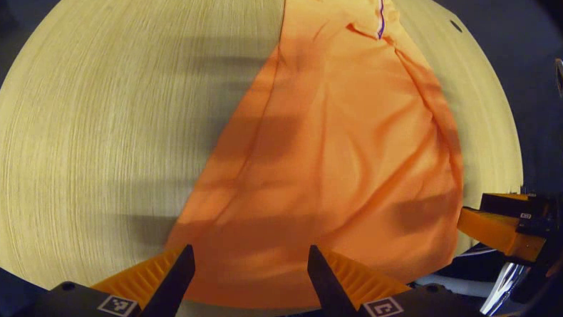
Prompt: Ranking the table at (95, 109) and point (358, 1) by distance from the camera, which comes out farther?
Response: Point (358, 1)

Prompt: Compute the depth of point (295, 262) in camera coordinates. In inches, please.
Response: 7.0 inches

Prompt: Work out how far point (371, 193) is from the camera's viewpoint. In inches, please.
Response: 8.2 inches

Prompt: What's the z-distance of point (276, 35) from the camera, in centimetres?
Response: 23.1 centimetres

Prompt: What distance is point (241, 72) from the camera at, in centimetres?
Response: 20.6 centimetres

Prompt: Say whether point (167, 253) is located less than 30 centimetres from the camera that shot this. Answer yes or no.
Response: Yes

